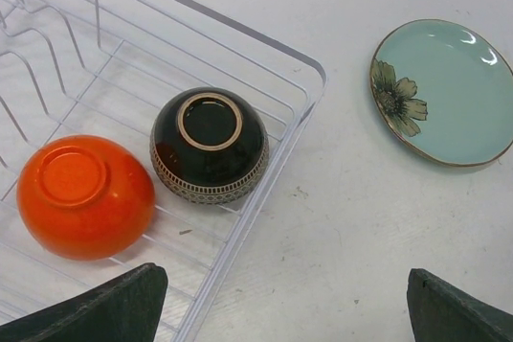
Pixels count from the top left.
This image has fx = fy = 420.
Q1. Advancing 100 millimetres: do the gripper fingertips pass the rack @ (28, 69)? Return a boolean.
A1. False

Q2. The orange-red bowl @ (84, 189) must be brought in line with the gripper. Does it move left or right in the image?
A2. Right.

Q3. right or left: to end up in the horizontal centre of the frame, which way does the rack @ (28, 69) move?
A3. Right.

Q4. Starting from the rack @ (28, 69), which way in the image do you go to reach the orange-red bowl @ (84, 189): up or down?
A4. Down.

